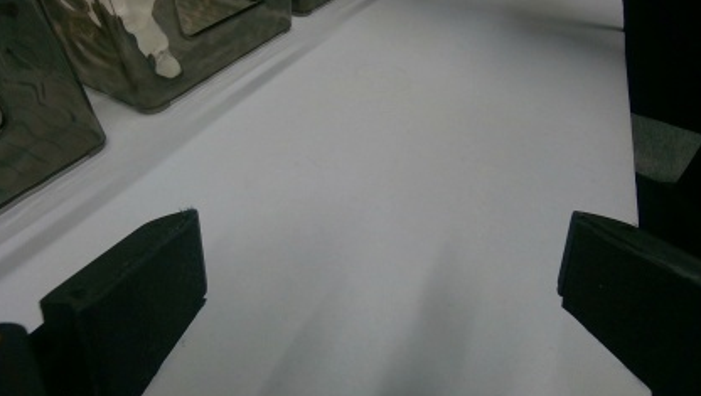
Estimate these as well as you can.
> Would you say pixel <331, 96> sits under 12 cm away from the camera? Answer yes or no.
No.
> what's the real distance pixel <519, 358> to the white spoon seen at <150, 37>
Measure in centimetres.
22.7 cm.
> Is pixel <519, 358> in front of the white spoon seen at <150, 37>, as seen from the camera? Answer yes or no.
Yes.
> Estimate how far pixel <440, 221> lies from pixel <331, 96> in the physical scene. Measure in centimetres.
11.4 cm.
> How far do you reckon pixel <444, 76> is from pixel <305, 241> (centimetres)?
18.0 cm.
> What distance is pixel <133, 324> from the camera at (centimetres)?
6.1 cm.
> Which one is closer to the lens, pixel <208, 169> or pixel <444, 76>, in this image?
Pixel <208, 169>.
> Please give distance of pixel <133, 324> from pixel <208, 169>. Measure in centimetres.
13.7 cm.
